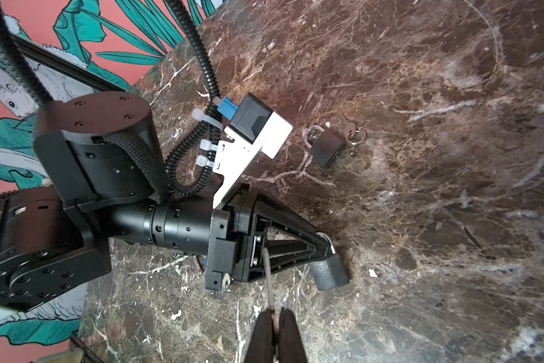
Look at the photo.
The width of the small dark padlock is 3.3 cm.
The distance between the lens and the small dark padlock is 24.9 cm.
